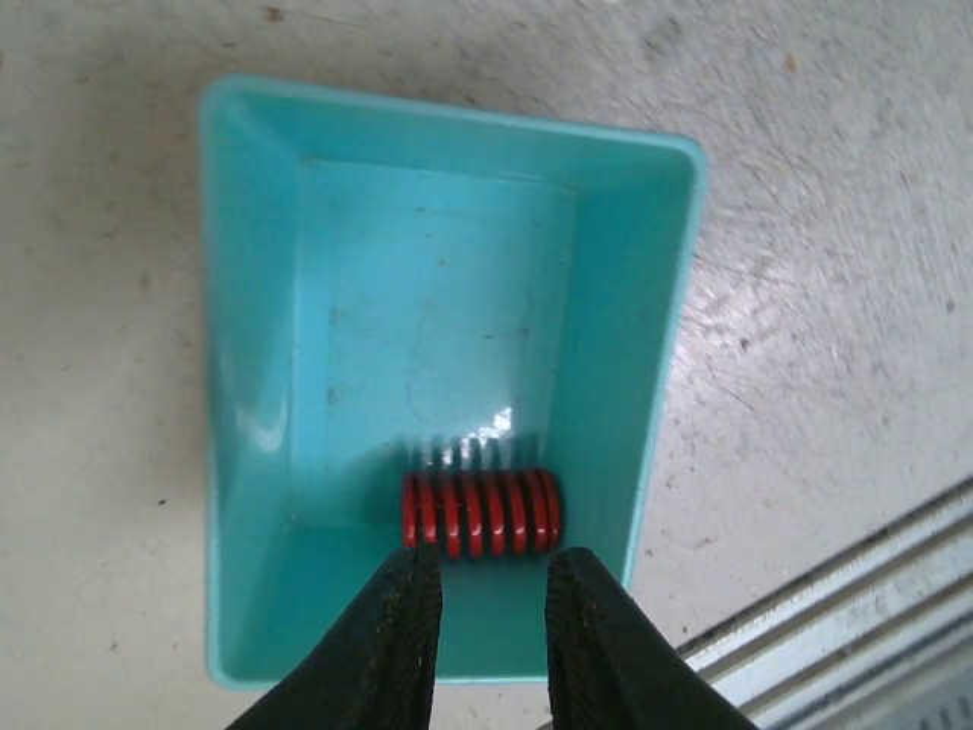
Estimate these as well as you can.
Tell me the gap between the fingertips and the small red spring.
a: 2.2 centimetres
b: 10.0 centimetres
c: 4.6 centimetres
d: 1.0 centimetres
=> b
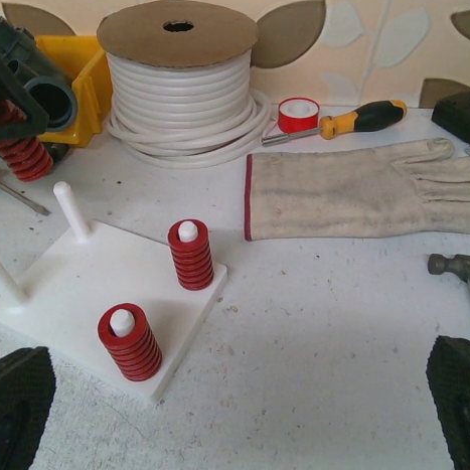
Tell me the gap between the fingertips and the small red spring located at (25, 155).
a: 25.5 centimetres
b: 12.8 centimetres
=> a
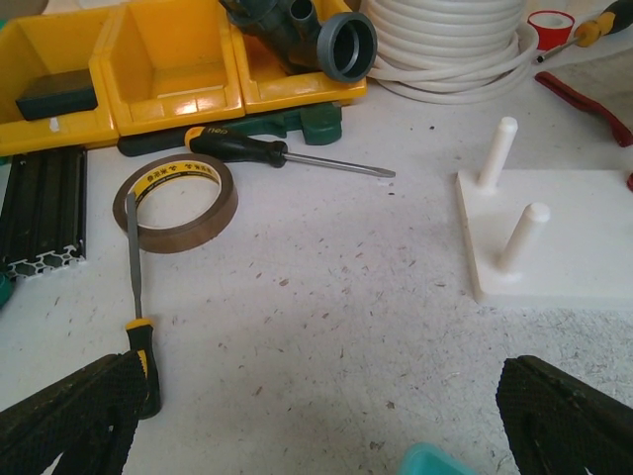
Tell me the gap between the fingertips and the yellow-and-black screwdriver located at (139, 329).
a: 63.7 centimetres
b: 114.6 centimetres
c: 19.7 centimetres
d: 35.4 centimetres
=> c
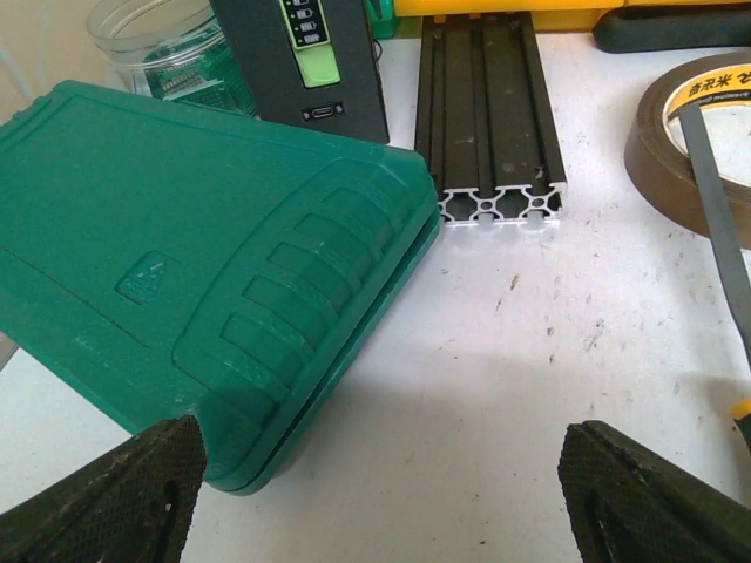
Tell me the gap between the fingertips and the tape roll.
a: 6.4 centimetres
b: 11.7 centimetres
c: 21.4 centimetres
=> c
